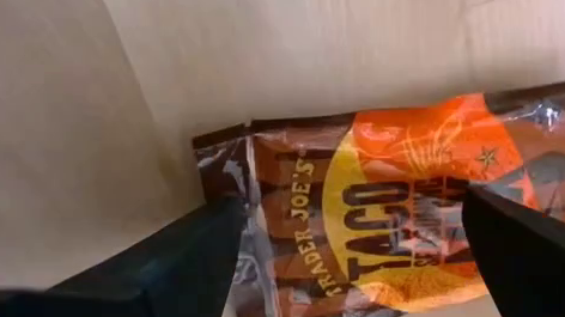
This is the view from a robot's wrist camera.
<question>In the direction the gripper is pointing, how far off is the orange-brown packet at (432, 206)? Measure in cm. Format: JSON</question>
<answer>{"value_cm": 1.0}</answer>
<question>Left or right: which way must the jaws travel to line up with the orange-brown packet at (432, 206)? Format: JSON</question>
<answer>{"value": "right"}</answer>
